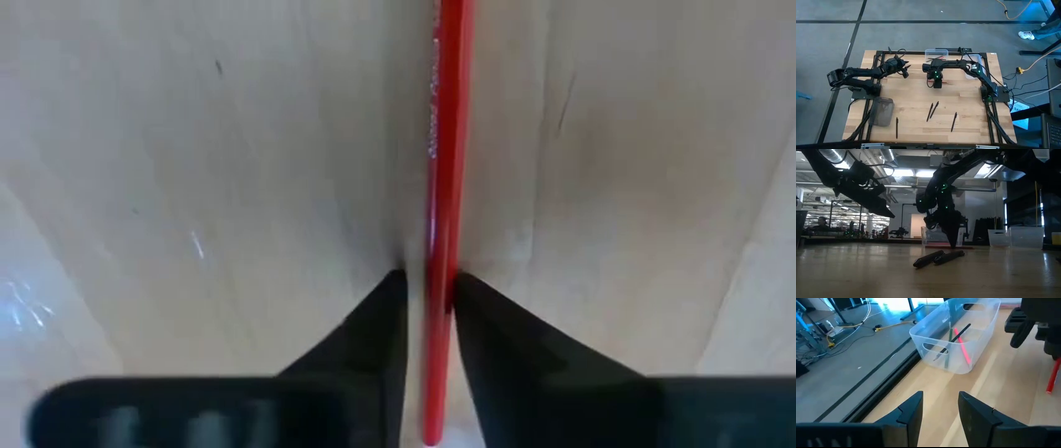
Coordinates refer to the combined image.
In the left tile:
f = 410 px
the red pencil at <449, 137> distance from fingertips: 4.6 cm
